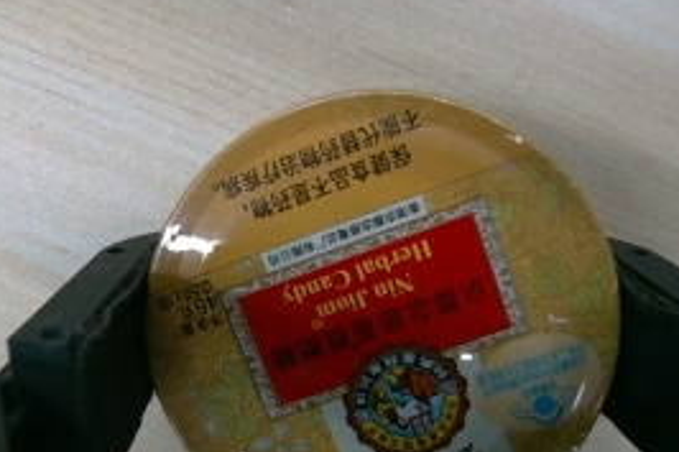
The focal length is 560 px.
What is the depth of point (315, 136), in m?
0.07
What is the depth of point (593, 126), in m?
0.10
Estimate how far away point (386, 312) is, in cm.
8.4
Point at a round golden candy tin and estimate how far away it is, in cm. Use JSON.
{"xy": [384, 312], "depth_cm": 8.4}
